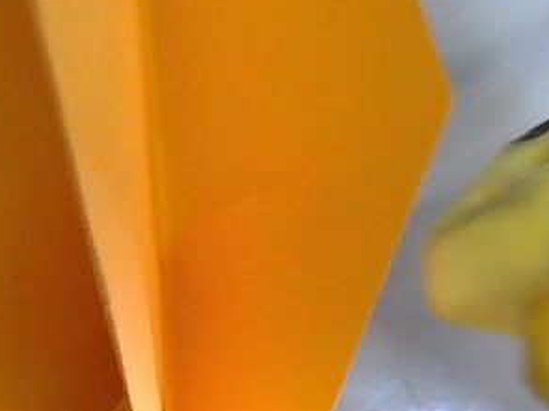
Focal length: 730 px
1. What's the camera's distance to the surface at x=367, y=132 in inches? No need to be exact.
4
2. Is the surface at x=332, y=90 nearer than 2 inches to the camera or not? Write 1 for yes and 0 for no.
0
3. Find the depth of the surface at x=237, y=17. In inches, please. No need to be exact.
4
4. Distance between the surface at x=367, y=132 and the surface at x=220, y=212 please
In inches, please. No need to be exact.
1
